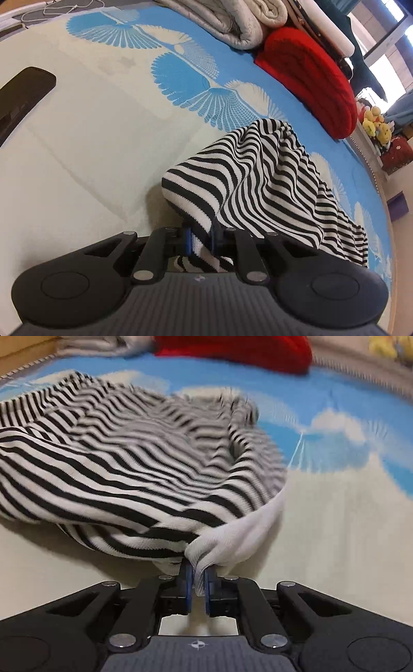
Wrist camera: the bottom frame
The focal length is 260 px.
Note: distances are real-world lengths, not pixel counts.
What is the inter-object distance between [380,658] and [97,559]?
214 millimetres

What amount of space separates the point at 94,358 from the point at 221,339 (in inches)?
20.90

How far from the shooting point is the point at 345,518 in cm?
28.7

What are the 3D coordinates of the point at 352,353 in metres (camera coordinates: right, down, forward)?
(0.728, -0.745, 0.972)

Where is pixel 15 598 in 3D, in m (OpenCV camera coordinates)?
(-0.167, 0.083, 0.170)

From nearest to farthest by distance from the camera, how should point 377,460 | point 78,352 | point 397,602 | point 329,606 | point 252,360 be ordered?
point 329,606, point 397,602, point 377,460, point 252,360, point 78,352

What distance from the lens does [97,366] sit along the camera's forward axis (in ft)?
2.578

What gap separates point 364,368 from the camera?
981mm

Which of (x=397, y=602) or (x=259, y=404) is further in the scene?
(x=259, y=404)

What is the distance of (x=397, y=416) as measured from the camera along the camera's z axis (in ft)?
2.043

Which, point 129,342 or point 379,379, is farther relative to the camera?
point 379,379

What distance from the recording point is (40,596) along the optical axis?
17.7 cm

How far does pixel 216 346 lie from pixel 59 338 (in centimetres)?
86.9

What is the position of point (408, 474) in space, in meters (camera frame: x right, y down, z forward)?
(0.385, -0.057, 0.378)

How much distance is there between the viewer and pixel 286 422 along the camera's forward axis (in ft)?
1.583

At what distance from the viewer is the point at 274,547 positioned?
0.833 feet

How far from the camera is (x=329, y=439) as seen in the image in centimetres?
44.3

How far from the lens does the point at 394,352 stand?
87.9 centimetres

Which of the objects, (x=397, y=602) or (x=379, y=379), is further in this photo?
(x=379, y=379)

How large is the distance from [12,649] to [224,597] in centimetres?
7.1

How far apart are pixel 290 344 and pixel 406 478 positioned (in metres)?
0.587

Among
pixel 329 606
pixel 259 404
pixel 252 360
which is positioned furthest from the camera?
pixel 252 360

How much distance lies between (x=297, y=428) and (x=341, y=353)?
3.082 ft
